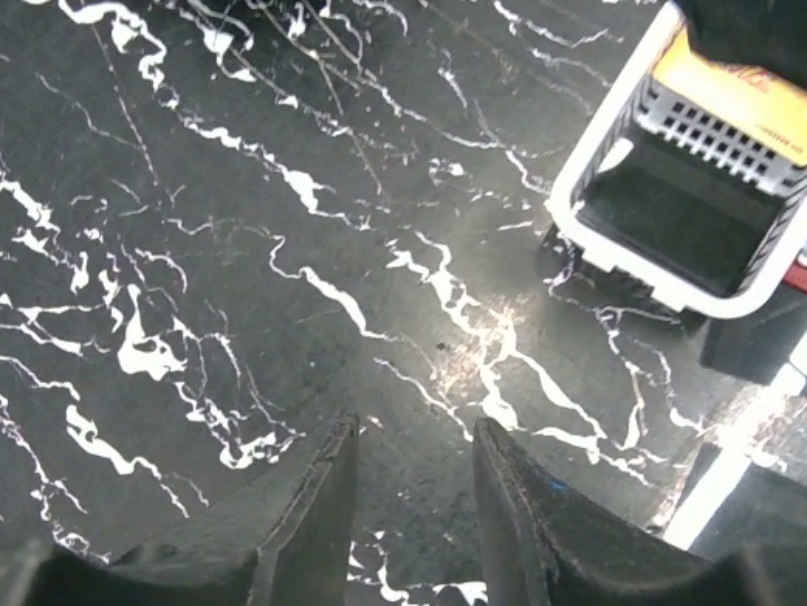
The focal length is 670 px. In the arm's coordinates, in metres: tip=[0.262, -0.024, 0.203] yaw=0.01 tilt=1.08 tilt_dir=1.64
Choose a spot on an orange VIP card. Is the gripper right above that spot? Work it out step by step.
Orange VIP card: at (755, 103)
Where the gripper would land: (457, 459)
Error right in the image ≈ 0.146 m
Error up in the image ≈ 0.167 m
Image right, in the arm's axes = (cos(yaw), sin(yaw)) = (cos(0.01), sin(0.01)) = (1.000, 0.010)
Image up, in the arm's axes = (-sin(yaw), cos(yaw)) = (-0.010, 1.000)
Move = error right * image right + error up * image up = 0.146 * (1.000, 0.010) + 0.167 * (-0.010, 1.000) = (0.144, 0.168) m
Goal = tip + move = (0.262, -0.024) + (0.144, 0.168) = (0.406, 0.144) m
Distance to move = sqrt(0.144^2 + 0.168^2) = 0.221 m
Lined up (within 0.02 m)? 0.221 >= 0.02, so no
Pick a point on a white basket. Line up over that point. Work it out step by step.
White basket: at (640, 103)
Where the gripper would land: (457, 459)
Error right in the image ≈ 0.094 m
Error up in the image ≈ 0.174 m
Image right, in the arm's axes = (cos(yaw), sin(yaw)) = (cos(0.01), sin(0.01)) = (1.000, 0.010)
Image up, in the arm's axes = (-sin(yaw), cos(yaw)) = (-0.010, 1.000)
Move = error right * image right + error up * image up = 0.094 * (1.000, 0.010) + 0.174 * (-0.010, 1.000) = (0.092, 0.175) m
Goal = tip + move = (0.262, -0.024) + (0.092, 0.175) = (0.354, 0.151) m
Distance to move = sqrt(0.092^2 + 0.175^2) = 0.198 m
Lined up before moving (within 0.02 m)? 0.198 >= 0.02, so no
